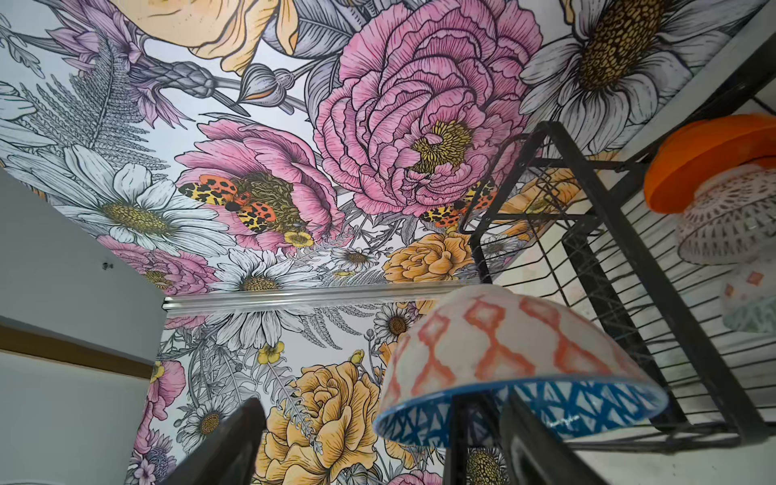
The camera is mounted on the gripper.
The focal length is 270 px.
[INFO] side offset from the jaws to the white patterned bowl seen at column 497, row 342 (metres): right by 0.04
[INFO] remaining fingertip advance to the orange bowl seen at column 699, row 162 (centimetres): 21
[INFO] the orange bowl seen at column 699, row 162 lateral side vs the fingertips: right
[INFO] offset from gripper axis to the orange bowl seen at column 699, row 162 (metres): right by 0.31, up by 0.05
